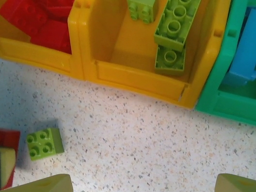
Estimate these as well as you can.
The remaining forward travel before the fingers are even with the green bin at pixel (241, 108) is 9.2 centimeters.
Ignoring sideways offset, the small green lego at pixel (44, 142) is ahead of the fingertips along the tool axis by 11.0 centimeters.
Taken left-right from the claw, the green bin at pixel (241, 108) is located 9.3 centimeters to the right.
